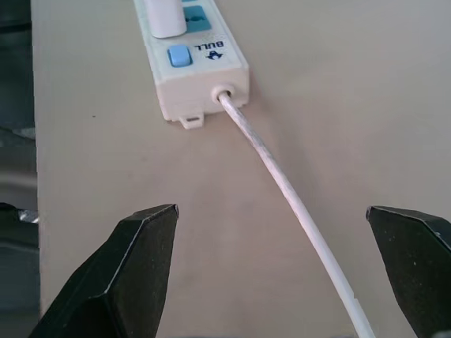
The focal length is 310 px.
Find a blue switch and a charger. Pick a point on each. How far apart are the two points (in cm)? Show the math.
Blue switch: pixel (179, 55), depth: about 18.2 cm
Charger: pixel (167, 14), depth: about 18.6 cm
Offset across the image: about 2.8 cm
Depth offset = 18.6 - 18.2 = 0.4 cm
Straight-line distance = sqrt(offset across the image^2 + depth offset^2) = sqrt(2.8^2 + 0.4^2) = 2.8 cm
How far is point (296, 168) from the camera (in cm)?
18.9
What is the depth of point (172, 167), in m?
0.189
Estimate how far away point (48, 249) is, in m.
0.158
